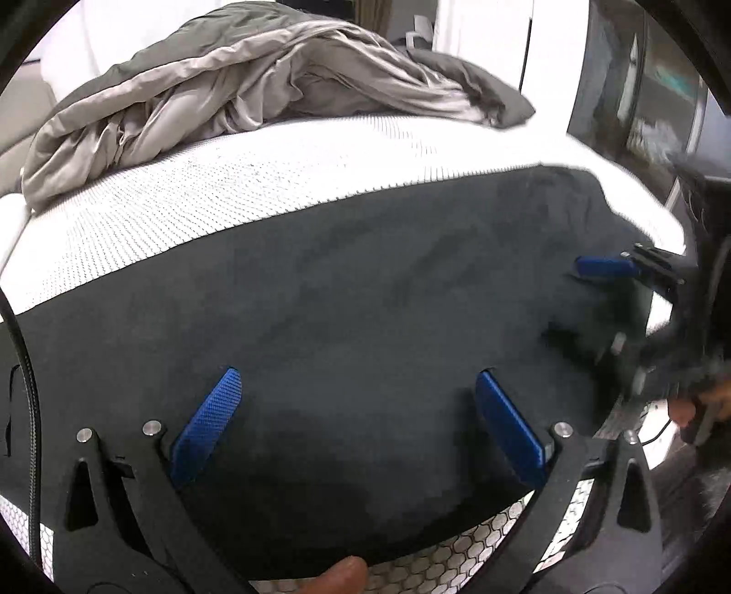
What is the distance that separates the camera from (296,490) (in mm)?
107

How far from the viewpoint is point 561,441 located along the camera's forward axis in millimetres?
61

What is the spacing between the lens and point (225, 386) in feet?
0.349

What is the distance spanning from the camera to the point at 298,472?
11.4 centimetres

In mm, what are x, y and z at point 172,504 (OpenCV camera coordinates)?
(-42, 46, 40)

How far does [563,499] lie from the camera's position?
40 mm

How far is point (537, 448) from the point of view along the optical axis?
6.2 centimetres

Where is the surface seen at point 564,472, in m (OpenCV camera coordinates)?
(0.053, 0.045, 0.049)

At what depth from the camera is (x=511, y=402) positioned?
85 millimetres

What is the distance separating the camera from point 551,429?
0.221ft

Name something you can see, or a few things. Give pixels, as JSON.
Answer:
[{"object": "pants", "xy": [366, 293]}, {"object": "bed", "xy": [183, 201]}, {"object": "crumpled grey duvet", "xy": [219, 92]}]
